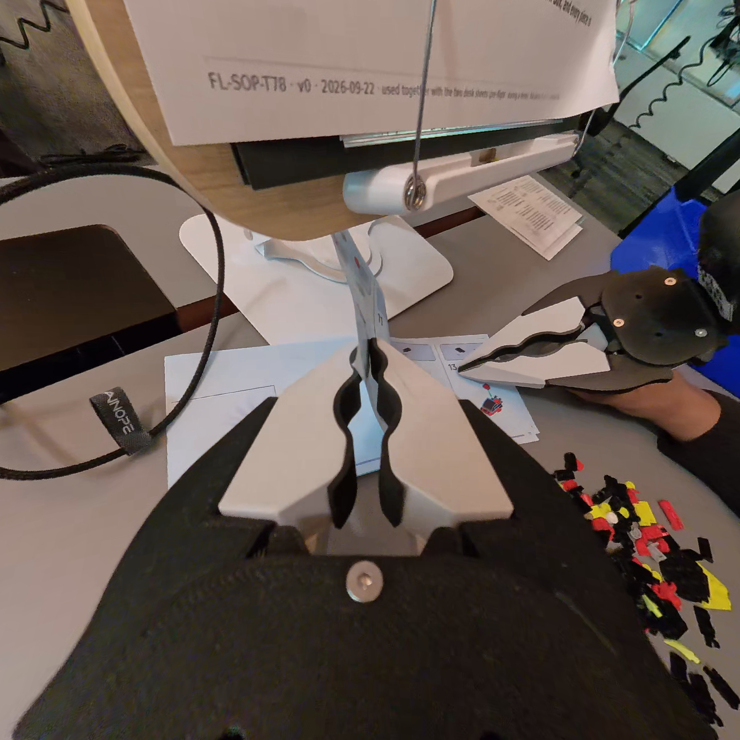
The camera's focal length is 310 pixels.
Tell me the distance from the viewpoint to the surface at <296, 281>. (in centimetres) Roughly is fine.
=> Its depth is about 26 centimetres.
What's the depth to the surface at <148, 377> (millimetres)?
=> Roughly 187 millimetres from the viewpoint.
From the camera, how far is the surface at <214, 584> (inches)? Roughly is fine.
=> About 2 inches from the camera.
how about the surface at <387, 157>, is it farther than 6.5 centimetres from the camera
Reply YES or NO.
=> YES.
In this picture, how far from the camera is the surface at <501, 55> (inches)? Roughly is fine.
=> Around 5 inches.
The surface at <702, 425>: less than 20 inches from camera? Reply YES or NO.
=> YES.
